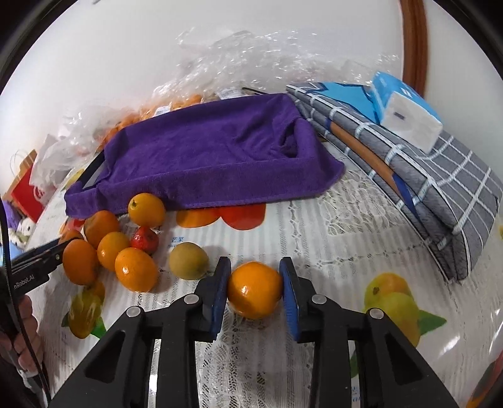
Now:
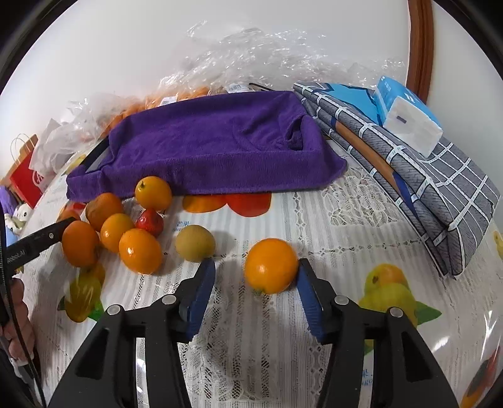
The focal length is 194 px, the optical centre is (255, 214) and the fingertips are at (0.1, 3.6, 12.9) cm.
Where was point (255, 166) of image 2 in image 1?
[247, 177]
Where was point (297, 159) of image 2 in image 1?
[290, 167]
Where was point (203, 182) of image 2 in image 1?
[196, 196]
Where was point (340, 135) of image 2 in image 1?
[337, 136]
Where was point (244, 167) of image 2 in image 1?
[236, 178]
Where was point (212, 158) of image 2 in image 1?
[204, 171]
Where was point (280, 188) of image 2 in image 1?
[274, 198]
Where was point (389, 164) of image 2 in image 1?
[388, 165]
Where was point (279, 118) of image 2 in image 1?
[273, 122]
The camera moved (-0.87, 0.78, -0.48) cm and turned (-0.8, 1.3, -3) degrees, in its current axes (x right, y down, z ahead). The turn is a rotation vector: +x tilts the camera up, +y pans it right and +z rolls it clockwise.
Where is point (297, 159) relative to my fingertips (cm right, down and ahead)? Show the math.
In image 1: (290, 167)
Lens distortion: small
Without the rotation = (290, 167) rotated by (0.8, -1.3, 3) degrees = (288, 166)
Parallax in x = 288 - 297 = -9 px, too small to triangulate
Depth by eye ≈ 15.0 cm
Right of the camera ≈ 3.4 cm
Down from the camera ≈ -4.4 cm
From the fingertips = (right, down, depth) - fingertips = (3.4, -4.4, 15.0) - (0.1, 3.6, 12.9) = (3.3, -8.0, 2.1) cm
Would the fingertips close on that exact spot? no
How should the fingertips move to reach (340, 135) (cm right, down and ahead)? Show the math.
In image 1: (337, 136)
Lens distortion: too large to triangulate
Depth by eye ≈ 20.4 cm
Right of the camera ≈ 10.3 cm
Down from the camera ≈ -9.5 cm
From the fingertips = (right, down, depth) - fingertips = (10.3, -9.5, 20.4) - (0.1, 3.6, 12.9) = (10.2, -13.1, 7.5) cm
Would the fingertips close on that exact spot? no
